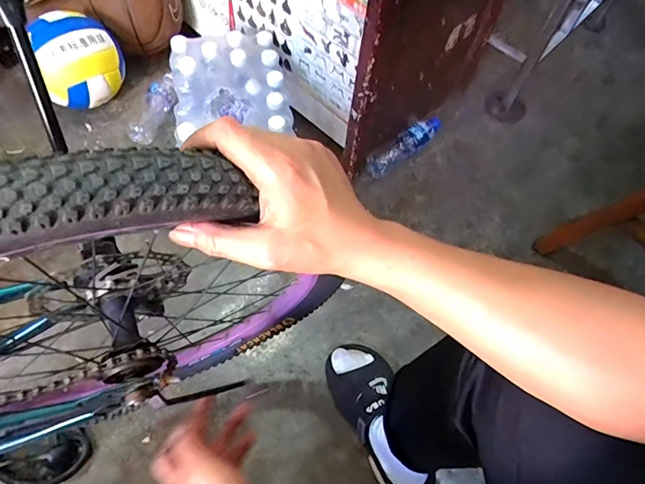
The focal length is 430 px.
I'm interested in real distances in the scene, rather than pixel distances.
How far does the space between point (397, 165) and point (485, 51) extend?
0.35m

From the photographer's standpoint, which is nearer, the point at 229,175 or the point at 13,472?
the point at 229,175

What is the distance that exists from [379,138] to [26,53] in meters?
0.74

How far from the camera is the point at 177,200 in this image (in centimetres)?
25.1

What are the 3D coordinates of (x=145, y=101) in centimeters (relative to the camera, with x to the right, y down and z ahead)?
(-43.8, -34.6, 106.5)

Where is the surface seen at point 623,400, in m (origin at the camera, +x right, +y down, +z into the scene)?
(0.186, 0.098, 0.266)

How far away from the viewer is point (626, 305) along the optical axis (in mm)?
279

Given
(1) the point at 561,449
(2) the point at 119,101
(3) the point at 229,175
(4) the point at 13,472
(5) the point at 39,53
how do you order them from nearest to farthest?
1. (3) the point at 229,175
2. (1) the point at 561,449
3. (4) the point at 13,472
4. (5) the point at 39,53
5. (2) the point at 119,101

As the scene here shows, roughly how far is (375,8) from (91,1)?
30.12 inches

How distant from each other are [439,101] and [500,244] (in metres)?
0.39

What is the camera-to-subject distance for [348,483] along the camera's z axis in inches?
28.87

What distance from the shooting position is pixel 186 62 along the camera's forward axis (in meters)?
0.88

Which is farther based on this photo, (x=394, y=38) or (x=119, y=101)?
(x=119, y=101)

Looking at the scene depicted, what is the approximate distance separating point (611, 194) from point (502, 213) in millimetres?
266

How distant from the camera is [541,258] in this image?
1.04m

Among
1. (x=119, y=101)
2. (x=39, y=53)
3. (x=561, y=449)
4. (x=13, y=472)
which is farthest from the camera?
(x=119, y=101)

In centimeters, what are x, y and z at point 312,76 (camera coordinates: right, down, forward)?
(-2.1, -36.2, 94.4)

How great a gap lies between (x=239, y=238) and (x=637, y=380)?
0.855 ft

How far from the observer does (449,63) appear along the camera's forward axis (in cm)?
101.7

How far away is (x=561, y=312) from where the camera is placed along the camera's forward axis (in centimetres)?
27.9

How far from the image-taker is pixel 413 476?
63.3cm

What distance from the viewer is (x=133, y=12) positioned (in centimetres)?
100.5

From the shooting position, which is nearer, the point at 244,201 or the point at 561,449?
the point at 244,201
